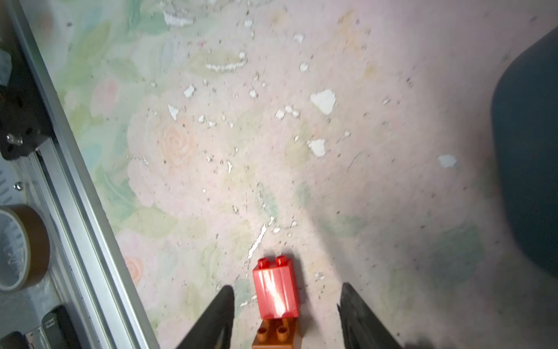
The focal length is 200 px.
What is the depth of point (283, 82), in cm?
16.6
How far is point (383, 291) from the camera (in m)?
0.153
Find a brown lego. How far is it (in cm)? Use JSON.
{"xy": [277, 335], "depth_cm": 14.4}
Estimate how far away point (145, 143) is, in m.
0.196
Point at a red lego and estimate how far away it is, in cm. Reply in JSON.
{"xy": [274, 275], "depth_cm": 15.4}
